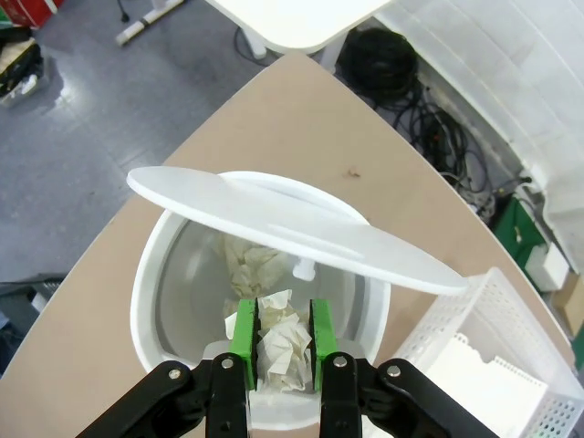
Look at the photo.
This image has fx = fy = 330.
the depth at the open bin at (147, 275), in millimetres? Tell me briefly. Looking through the camera, the open bin at (147, 275) is about 157 millimetres away.
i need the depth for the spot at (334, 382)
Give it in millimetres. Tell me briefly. The depth of the spot at (334, 382) is 90 millimetres.
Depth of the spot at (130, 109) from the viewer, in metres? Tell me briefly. In this image, the depth of the spot at (130, 109) is roughly 1.189 metres.
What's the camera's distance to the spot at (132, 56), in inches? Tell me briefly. In camera coordinates, the spot at (132, 56) has a depth of 47.9 inches.
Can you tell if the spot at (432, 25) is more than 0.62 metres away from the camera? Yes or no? Yes.
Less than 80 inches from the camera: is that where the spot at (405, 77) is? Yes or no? Yes.
